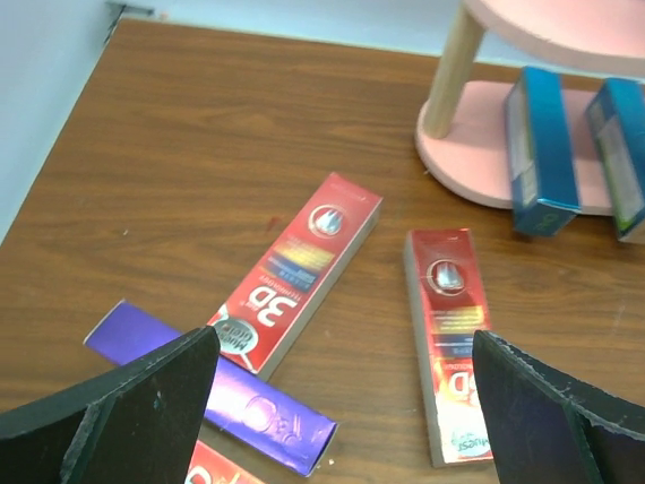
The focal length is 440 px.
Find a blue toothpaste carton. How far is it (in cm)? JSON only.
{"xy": [545, 201], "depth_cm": 38.3}
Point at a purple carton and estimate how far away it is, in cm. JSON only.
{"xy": [246, 408], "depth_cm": 30.0}
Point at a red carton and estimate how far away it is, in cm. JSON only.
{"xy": [268, 309], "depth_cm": 34.6}
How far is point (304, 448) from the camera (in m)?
0.29
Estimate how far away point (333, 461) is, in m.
0.33
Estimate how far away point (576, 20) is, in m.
0.31
